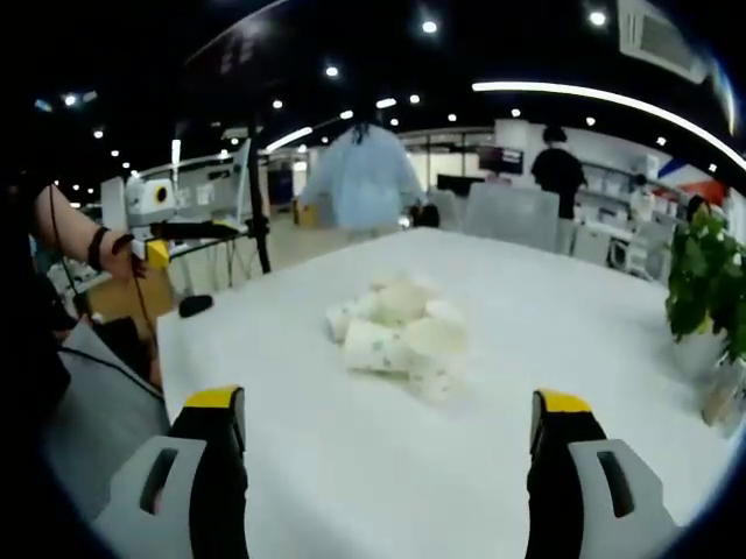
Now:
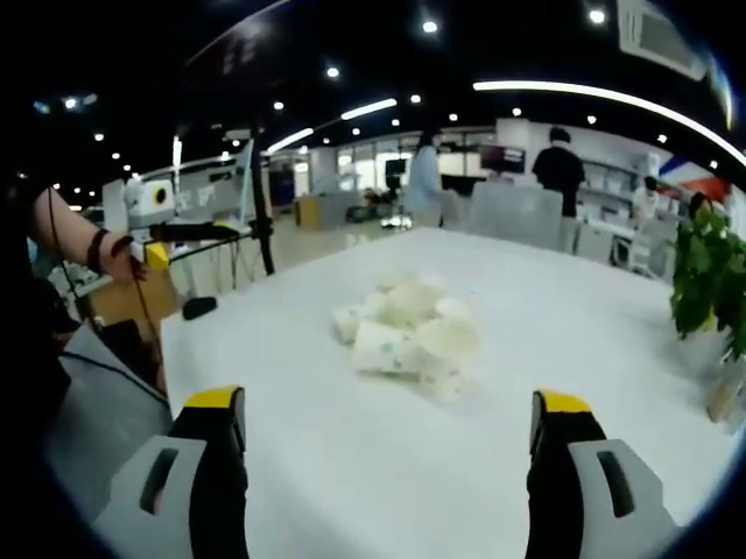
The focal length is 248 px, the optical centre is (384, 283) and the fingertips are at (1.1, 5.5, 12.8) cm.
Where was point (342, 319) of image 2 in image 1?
[334, 318]
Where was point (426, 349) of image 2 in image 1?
[413, 348]
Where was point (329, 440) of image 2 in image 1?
[320, 437]
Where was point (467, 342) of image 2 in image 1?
[457, 342]
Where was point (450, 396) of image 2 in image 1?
[438, 395]
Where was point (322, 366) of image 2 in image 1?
[314, 364]
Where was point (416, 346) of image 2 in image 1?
[405, 345]
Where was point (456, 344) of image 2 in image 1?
[447, 343]
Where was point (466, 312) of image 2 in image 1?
[457, 313]
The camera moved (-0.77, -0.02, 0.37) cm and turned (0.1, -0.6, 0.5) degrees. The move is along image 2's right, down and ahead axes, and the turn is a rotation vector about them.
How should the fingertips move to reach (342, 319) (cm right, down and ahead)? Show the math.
In image 1: (334, 318)
Lens distortion: small
Corrected for the turn = (334, 318) rotated by (-0.1, 0.6, -0.5) degrees = (337, 319)
Disparity in x = 337 - 342 = -5 px, too small to triangulate
Estimated depth ≈ 36.4 cm
Right of the camera ≈ -6.3 cm
Down from the camera ≈ 5.4 cm
From the fingertips = (right, down, depth) - fingertips = (-6.3, 5.4, 36.4) - (1.1, 5.5, 12.8) = (-7.4, -0.1, 23.6) cm
Would the fingertips close on that exact spot? no
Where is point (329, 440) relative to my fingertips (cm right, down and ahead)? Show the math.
In image 1: (320, 437)
Lens distortion: too large to triangulate
Estimated depth ≈ 21.9 cm
Right of the camera ≈ -5.8 cm
Down from the camera ≈ 16.6 cm
From the fingertips = (right, down, depth) - fingertips = (-5.8, 16.6, 21.9) - (1.1, 5.5, 12.8) = (-6.9, 11.1, 9.1) cm
Would the fingertips close on that exact spot? no
